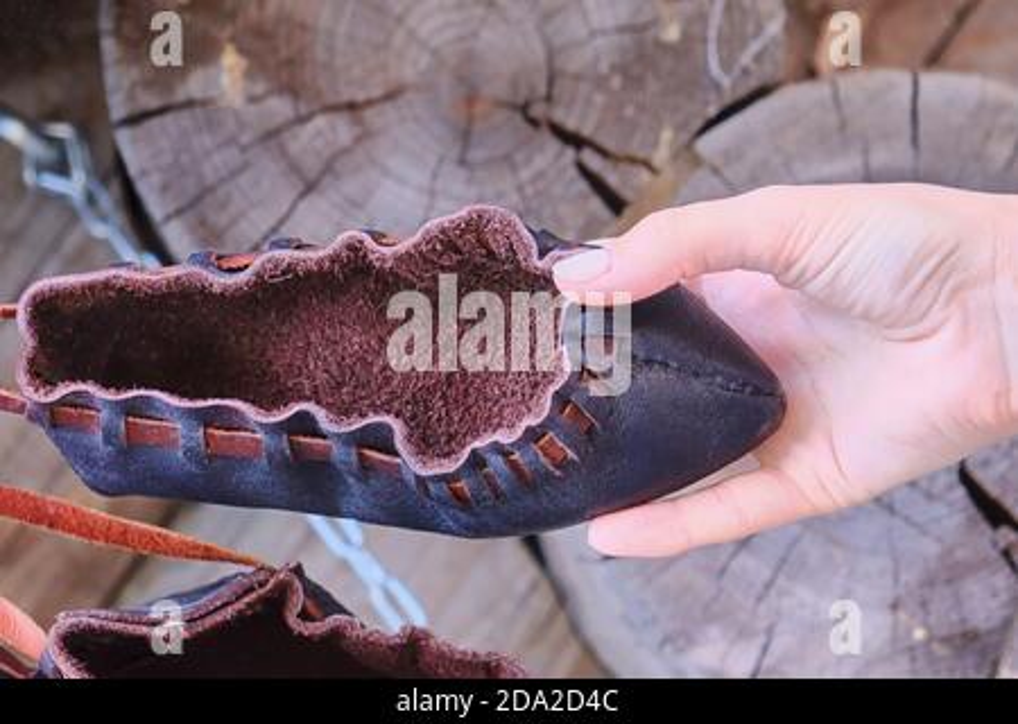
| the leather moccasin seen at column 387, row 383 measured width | 0.09 m |
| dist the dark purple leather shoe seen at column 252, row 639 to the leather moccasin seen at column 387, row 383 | 0.10 m |
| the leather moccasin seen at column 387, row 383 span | 0.24 m |
